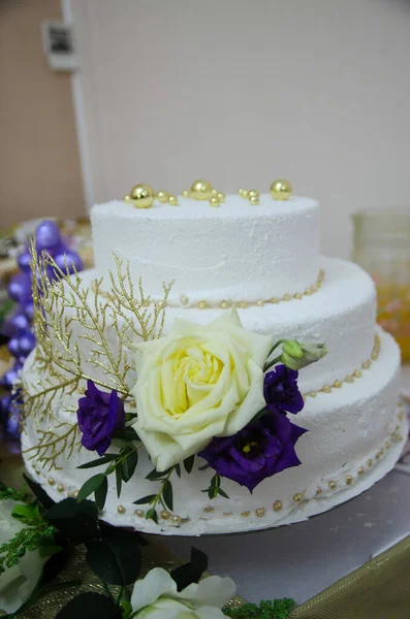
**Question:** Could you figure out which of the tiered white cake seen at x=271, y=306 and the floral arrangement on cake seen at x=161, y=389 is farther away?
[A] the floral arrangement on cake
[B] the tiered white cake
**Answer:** B

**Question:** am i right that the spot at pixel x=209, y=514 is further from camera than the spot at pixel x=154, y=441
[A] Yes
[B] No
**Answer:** A

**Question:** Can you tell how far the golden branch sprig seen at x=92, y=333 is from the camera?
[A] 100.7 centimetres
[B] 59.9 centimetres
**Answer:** B

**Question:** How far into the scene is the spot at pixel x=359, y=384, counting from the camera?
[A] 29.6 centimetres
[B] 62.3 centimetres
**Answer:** B

